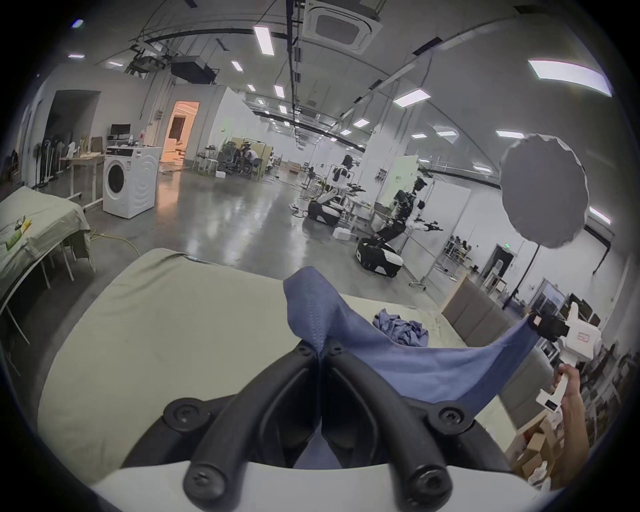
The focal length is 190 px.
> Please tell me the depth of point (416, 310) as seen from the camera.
1.177 metres, roughly.
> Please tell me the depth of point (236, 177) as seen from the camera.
5.403 metres, roughly.
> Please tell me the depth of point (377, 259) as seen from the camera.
2.588 metres, roughly.
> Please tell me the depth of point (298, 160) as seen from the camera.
6.993 metres, roughly.
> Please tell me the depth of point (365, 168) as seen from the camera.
5.584 metres, roughly.
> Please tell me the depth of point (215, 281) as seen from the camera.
0.745 metres, roughly.
